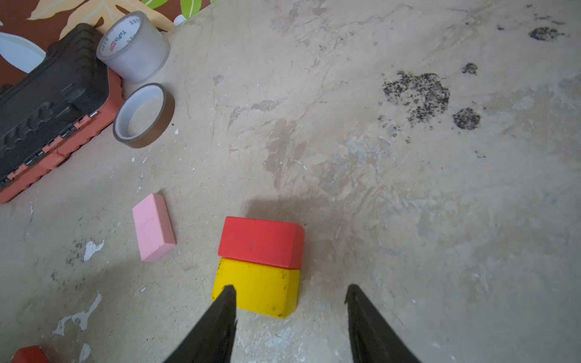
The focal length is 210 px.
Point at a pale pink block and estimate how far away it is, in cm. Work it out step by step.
Pixel: (156, 240)
Edges: (146, 197), (160, 257)
Apparent span = sqrt((160 - 146)**2 + (257 - 197)**2) = 62 px
Physical span ~ 6.3 cm
Depth = focal length * physical span / apparent span = 210 * 6.3 / 62 = 21.3 cm
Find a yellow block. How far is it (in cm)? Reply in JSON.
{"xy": [265, 285], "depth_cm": 14.1}
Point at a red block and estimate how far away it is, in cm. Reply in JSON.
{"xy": [257, 241], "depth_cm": 15.2}
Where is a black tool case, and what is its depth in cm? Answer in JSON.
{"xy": [63, 91], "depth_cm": 27.0}
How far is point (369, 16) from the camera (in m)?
0.234
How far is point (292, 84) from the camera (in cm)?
23.4
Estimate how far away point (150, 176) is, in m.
0.254
